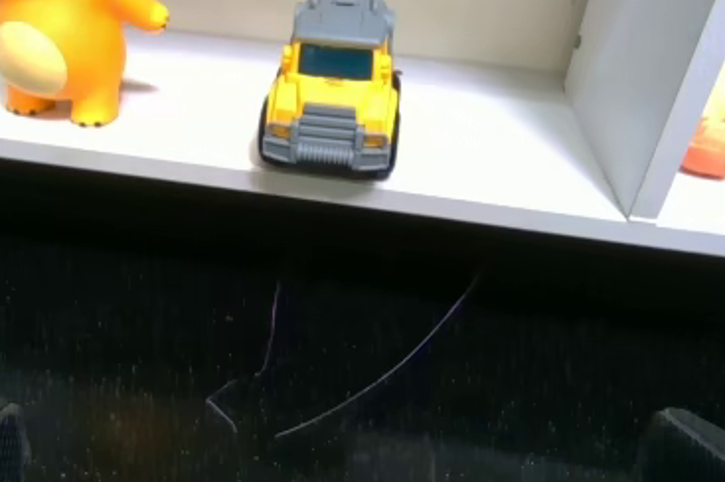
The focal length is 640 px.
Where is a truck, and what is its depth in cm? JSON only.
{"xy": [334, 83], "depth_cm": 27.6}
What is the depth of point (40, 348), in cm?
33.0
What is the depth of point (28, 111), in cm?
33.9
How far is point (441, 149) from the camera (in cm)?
33.5
